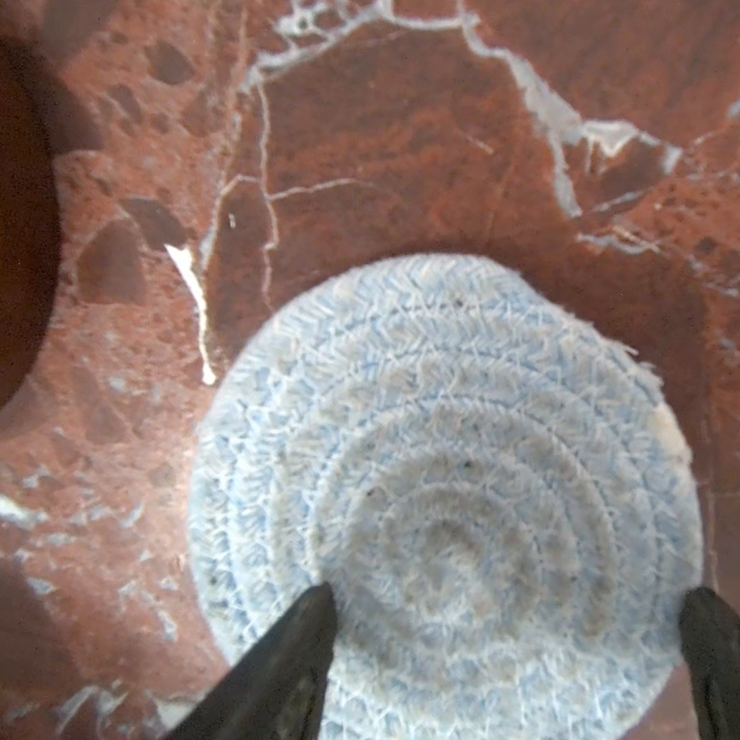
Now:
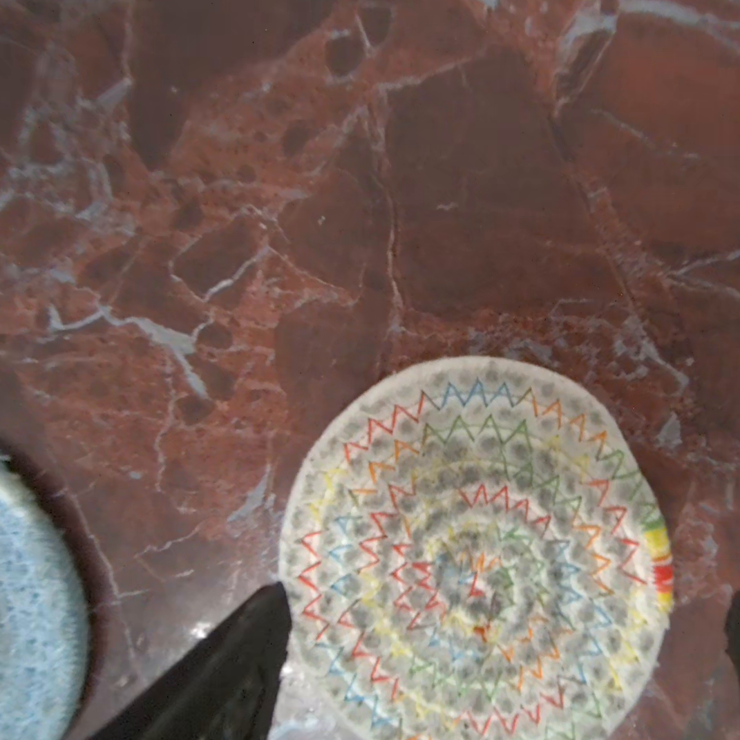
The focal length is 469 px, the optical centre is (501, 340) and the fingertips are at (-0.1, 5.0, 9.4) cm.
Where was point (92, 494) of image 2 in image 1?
[738, 502]
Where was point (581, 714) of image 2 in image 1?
out of view
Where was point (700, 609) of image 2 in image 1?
out of view
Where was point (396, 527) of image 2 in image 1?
out of view
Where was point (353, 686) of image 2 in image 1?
out of view
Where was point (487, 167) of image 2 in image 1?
out of view
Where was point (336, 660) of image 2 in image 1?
out of view
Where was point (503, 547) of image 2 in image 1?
out of view
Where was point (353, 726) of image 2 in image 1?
out of view
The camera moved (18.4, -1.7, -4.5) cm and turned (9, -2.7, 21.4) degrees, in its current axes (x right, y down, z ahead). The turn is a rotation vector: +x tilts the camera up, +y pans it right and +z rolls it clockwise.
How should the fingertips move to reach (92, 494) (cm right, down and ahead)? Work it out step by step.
Match in image 1: (738, 502)
Lens distortion: small
Without the rotation = (738, 502) rotated by (-9, 2.7, -21.4) degrees = (841, 480)
Disparity in x = 841 − 92 = 749 px
Pixels from centre = 841 − 501 = 340 px
Depth = (focal length × move right − pixels from centre × move ahead) / disparity = (469 × 18.4 − 340 × (-4.5)) / 749 = (8629.6 − (-1530)) / 749 = 10159.6 / 749 = 13.6 cm
Right of the camera ≈ -11.9 cm
Down from the camera ≈ 4.2 cm
From the fingertips = (right, down, depth) − fingertips = (-11.9, 4.2, 13.6) − (-0.1, 5.0, 9.4) = (-11.8, -0.8, 4.2) cm
If I closed now, would that point be between the fingertips? no
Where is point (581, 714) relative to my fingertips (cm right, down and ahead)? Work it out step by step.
Match in image 1: out of view, so can't triangulate
Estimated depth ≈ 12.4 cm
Right of the camera ≈ 2.1 cm
Down from the camera ≈ 9.3 cm
From the fingertips = (right, down, depth) − fingertips = (2.1, 9.3, 12.4) − (-0.1, 5.0, 9.4) = (2.2, 4.3, 3.0) cm
If I closed now, would that point be between the fingertips? no
